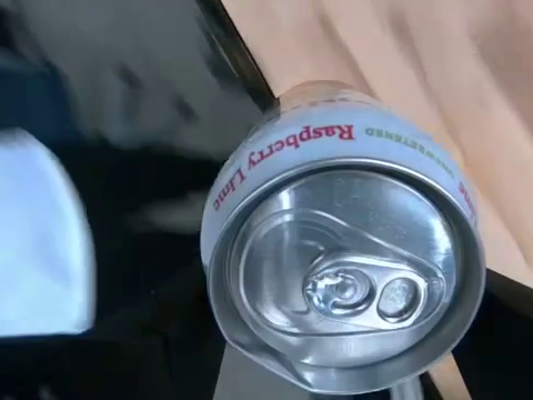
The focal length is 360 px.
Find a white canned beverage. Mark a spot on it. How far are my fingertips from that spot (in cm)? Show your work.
Where the fingertips would meet: at (341, 260), depth ≈ 10.9 cm
White canned beverage: at (342, 249), depth ≈ 7.4 cm
Ahead = object depth - fingertip depth = 7.4 - 10.9 = -3.5 cm
Right of the fingertips ≈ -0.3 cm
Down from the fingertips ≈ -0.8 cm
Total distance = √(ahead² + right² + down²) = √((-3.5)² + (-0.3)² + (-0.8)²) = 3.6 cm
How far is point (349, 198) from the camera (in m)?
0.07
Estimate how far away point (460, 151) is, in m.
0.31
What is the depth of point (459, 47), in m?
0.30
